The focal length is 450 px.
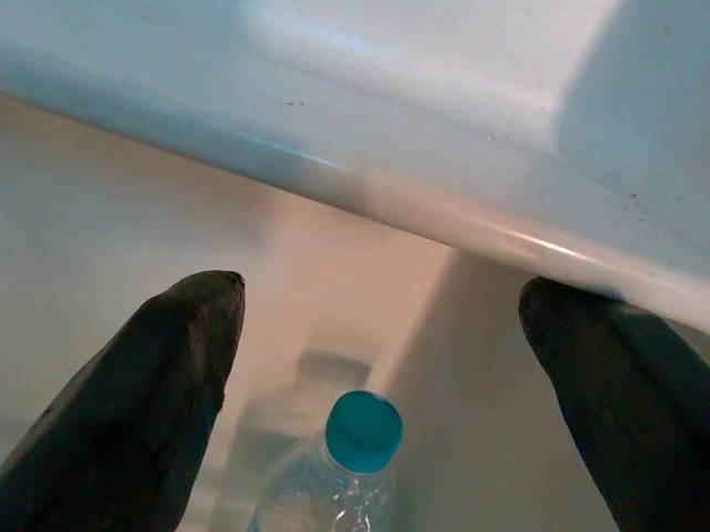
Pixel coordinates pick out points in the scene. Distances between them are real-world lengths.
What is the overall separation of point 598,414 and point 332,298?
11.6 centimetres

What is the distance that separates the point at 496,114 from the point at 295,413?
0.154m

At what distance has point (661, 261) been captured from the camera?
0.075 meters

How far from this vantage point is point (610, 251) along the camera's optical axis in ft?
0.239

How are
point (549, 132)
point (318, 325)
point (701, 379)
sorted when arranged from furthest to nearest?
point (318, 325) → point (549, 132) → point (701, 379)

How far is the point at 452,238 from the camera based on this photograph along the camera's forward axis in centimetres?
6.9

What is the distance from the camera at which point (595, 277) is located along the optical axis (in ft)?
0.236

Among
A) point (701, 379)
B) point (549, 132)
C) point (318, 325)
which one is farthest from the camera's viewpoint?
point (318, 325)

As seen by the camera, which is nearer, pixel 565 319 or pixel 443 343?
pixel 565 319

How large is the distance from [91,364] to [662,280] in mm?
89

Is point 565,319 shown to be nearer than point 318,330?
Yes

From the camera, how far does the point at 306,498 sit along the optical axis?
0.632ft

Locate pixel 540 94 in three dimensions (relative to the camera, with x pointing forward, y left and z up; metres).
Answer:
(0.137, -0.057, 0.053)

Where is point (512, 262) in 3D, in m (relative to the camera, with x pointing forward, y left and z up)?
(0.073, -0.026, 0.000)

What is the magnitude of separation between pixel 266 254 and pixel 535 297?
0.108m

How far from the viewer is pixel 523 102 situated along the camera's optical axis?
138mm

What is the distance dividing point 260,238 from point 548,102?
10.6 cm

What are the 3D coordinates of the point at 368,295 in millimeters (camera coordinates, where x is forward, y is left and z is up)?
(175, -5, -12)

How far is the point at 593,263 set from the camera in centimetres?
7.2

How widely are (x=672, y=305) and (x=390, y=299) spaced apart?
108mm

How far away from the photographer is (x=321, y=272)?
0.561ft

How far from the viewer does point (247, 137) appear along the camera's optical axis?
0.209 feet

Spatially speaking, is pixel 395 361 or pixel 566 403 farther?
pixel 395 361
